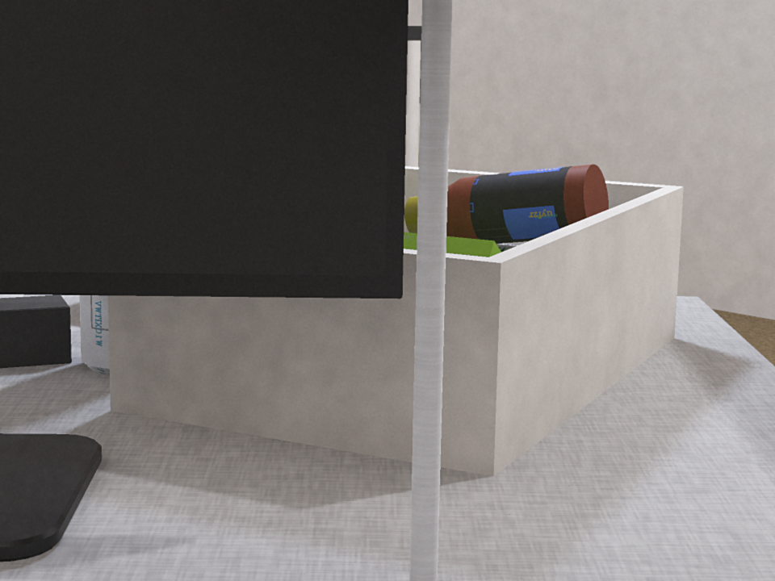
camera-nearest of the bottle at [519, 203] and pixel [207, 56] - Pixel [207, 56].
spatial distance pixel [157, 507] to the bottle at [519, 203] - 40 cm.
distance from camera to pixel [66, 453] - 78 cm.
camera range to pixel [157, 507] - 73 cm.
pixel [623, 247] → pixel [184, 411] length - 32 cm.
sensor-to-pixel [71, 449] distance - 79 cm.
